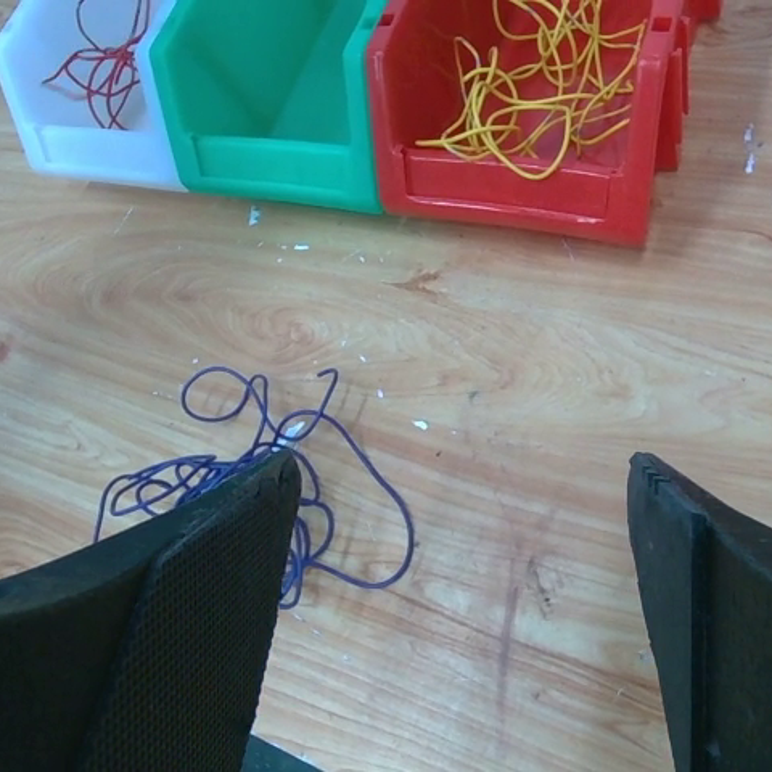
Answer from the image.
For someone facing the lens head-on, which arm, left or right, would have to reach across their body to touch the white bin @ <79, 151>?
Left.

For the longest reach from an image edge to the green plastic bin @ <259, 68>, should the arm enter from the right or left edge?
Right.

